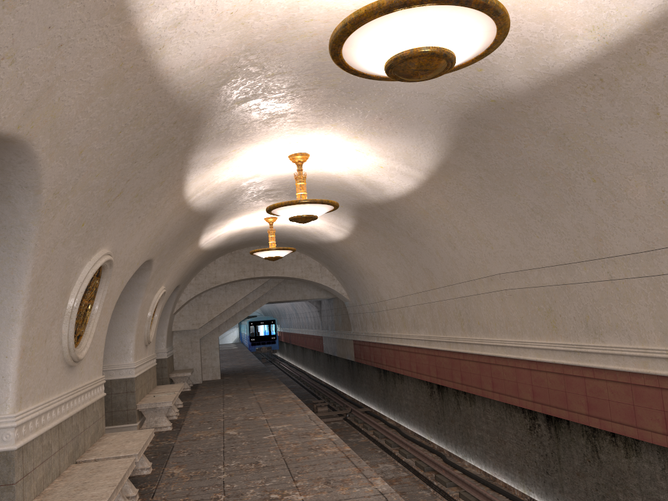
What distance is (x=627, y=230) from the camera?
215 inches

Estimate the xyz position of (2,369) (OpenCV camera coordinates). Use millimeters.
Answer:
(-2465, 886, 4319)

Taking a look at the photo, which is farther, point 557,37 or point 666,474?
point 666,474

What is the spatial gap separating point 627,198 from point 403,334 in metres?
8.34

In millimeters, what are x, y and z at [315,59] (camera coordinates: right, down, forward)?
(-163, -1667, 5062)

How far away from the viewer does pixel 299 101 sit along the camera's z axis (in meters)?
6.02

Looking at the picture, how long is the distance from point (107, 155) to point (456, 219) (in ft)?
17.2

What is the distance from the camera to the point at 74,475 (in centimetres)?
529

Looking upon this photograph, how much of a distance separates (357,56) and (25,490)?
4.02m

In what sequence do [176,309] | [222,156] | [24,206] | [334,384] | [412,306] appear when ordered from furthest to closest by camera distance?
[334,384]
[176,309]
[412,306]
[222,156]
[24,206]

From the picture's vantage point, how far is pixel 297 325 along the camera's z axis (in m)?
31.7

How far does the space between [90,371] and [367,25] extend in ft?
18.1

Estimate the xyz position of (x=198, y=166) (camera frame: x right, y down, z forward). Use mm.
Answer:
(-1587, -986, 6782)

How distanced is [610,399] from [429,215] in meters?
3.76

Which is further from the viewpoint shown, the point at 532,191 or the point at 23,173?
the point at 532,191

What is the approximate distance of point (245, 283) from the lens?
1806 cm

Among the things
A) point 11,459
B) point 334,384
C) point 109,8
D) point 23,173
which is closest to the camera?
point 109,8

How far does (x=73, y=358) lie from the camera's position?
18.9 feet

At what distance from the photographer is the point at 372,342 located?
16013 millimetres

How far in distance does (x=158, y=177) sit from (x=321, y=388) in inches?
639

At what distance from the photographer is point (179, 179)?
675cm

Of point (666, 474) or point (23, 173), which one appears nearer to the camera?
point (23, 173)

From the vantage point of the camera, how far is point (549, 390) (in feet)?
24.3
